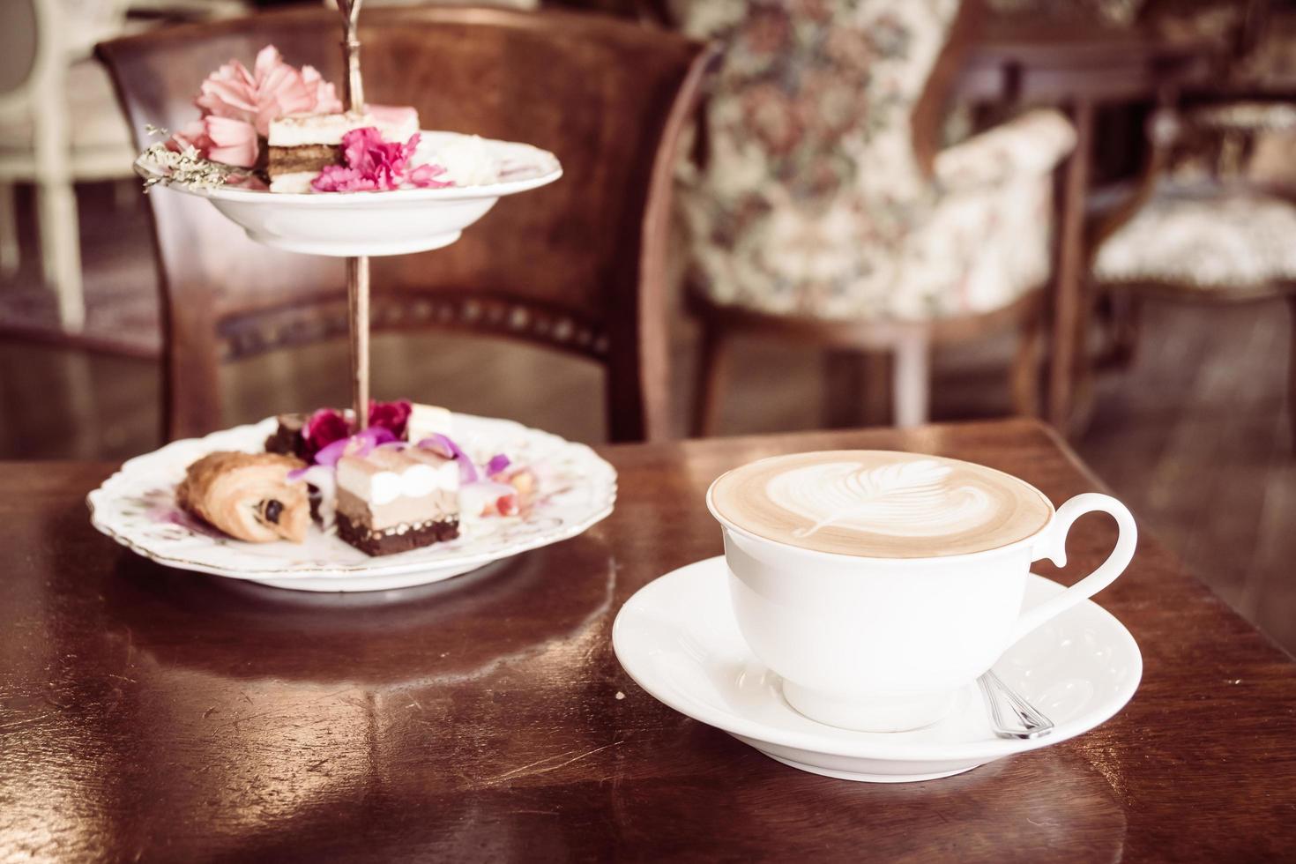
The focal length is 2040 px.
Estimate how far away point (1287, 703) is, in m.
0.659
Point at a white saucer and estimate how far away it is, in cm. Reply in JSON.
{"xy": [760, 717], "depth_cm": 62.5}
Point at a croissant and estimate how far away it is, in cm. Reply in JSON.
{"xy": [248, 495], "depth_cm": 75.5}
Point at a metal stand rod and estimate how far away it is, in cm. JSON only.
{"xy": [359, 336], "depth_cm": 80.1}
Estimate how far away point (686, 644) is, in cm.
65.7
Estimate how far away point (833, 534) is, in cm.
61.1
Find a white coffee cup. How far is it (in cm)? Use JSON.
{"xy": [897, 614], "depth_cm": 60.2}
